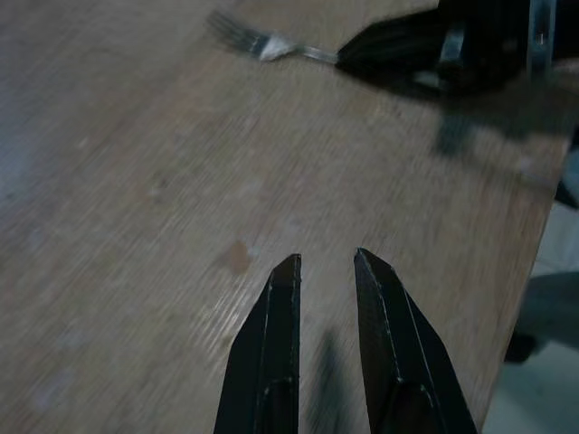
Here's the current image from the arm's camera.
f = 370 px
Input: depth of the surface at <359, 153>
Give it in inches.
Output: 8.5 in.
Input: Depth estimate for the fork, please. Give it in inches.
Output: 9.8 in.
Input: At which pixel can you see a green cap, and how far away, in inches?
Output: Not visible.
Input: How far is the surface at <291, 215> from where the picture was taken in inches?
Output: 7.8 in.
